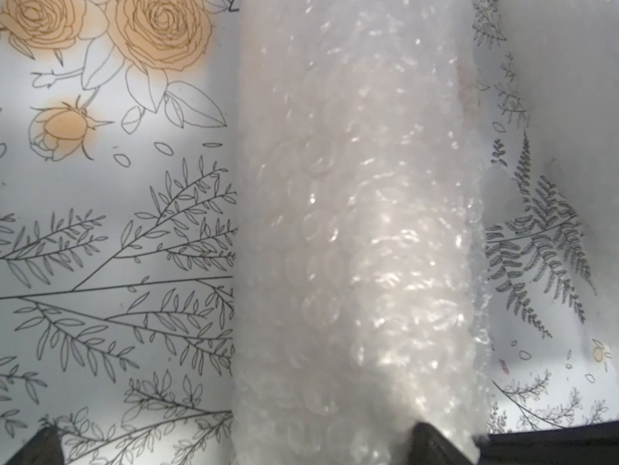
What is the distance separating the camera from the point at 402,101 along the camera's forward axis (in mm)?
120

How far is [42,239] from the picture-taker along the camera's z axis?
4.54 inches

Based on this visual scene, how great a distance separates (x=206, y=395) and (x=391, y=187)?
0.09 m

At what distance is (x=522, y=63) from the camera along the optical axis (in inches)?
9.28

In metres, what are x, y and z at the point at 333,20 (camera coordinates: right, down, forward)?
(0.006, -0.058, 0.120)

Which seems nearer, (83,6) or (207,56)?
(83,6)

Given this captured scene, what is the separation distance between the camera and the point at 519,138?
24.4 centimetres

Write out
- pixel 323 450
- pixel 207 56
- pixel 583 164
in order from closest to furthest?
1. pixel 323 450
2. pixel 207 56
3. pixel 583 164

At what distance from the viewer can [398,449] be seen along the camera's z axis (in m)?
0.10

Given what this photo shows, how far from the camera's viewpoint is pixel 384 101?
11.7cm

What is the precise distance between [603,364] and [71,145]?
29.1cm

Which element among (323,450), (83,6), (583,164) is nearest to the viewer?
(323,450)

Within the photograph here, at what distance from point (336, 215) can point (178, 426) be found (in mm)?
88

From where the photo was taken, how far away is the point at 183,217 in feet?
0.46

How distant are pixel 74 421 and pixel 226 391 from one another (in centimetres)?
5.2

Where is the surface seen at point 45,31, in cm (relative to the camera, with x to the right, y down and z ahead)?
(-9.0, -6.4, 12.0)

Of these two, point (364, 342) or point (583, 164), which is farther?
point (583, 164)

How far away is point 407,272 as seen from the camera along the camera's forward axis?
11.1cm

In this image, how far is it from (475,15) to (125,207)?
21.0 cm

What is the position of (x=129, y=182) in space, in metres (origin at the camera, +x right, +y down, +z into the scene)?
(-0.064, -0.016, 0.132)

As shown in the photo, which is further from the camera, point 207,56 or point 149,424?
point 207,56

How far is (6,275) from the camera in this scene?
10.9cm

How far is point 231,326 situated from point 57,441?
0.07 metres
